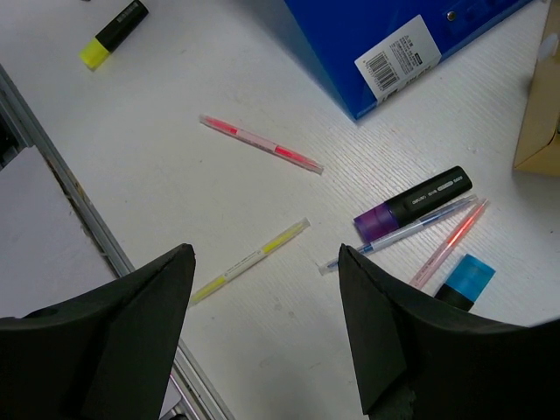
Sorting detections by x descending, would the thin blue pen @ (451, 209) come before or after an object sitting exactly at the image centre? before
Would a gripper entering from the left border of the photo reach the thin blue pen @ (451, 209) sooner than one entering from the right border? no
